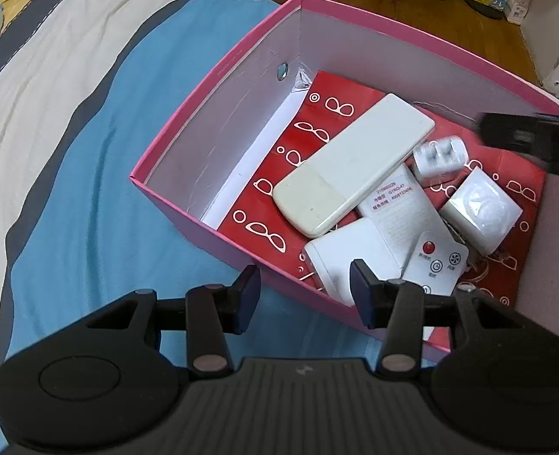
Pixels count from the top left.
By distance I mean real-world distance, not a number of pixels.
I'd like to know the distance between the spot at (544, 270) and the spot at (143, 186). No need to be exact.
29 cm

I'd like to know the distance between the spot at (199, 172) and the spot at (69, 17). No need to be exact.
45 cm

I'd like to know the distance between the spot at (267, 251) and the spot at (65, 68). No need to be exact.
38 cm

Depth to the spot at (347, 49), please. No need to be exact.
24 cm

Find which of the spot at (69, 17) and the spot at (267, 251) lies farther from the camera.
the spot at (69, 17)

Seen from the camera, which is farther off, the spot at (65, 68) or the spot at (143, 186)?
the spot at (65, 68)

